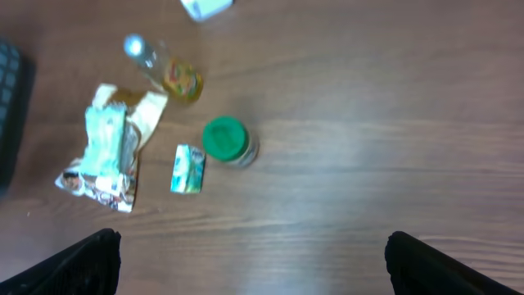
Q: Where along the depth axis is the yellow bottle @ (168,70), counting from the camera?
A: Estimated at 40.0 centimeters.
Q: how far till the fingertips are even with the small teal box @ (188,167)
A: 30.1 centimeters.
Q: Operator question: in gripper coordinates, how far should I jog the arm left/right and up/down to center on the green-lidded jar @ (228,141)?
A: You'd move 4.7 centimeters left and 8.1 centimeters down.
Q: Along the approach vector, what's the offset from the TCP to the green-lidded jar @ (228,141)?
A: I'd say 27.8 centimeters.
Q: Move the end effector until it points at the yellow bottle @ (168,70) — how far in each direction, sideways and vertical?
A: That's 14.0 centimeters left and 1.0 centimeters up.
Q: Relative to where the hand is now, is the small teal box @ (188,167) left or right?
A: Looks like left.
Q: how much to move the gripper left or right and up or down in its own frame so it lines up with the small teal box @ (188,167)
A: Move the gripper 11.6 centimeters left and 13.7 centimeters down.
